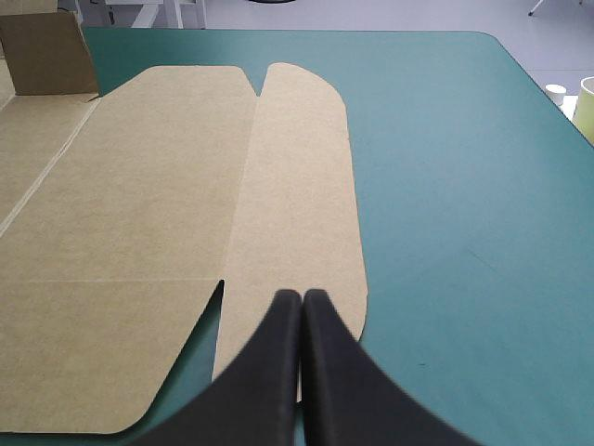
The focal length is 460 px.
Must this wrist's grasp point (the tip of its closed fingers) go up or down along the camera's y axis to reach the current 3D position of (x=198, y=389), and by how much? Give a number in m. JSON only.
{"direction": "down", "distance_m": 0.077}

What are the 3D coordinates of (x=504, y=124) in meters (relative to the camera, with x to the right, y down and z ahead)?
(0.227, -0.083, 0.502)

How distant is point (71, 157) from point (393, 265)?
317mm

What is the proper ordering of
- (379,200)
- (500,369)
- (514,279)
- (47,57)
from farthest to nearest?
1. (47,57)
2. (379,200)
3. (514,279)
4. (500,369)

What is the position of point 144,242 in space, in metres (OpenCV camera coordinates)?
(-0.117, 0.032, 0.356)

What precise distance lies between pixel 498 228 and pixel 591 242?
7.0 cm

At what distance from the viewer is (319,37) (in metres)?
0.688

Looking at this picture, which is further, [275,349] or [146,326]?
[146,326]

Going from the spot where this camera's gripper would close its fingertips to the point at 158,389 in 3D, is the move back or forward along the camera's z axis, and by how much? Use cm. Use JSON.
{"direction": "forward", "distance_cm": 14.3}

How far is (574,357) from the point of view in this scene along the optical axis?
0.289 meters

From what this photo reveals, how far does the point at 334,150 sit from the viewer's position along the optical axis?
0.460 m

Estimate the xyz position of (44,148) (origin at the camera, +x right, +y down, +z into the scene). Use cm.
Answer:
(-24.7, -5.2, 45.4)

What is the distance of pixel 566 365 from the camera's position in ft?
0.932

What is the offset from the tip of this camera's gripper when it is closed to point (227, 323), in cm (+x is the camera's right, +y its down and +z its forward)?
(-4.6, 4.8, 17.8)

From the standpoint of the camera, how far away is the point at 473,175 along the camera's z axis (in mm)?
431

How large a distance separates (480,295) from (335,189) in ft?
0.491

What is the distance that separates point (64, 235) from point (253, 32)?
18.03 inches

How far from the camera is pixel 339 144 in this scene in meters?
0.469

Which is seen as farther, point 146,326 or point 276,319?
point 146,326

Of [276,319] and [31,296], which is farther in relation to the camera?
[31,296]

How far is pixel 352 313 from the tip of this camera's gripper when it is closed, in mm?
195

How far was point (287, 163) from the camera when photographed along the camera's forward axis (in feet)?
1.446

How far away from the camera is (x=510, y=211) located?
39.3 cm

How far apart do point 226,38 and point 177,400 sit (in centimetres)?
54.8

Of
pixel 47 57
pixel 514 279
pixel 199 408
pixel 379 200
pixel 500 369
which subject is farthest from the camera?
pixel 47 57

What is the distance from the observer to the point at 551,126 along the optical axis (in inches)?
19.69

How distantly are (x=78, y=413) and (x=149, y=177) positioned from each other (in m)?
0.217
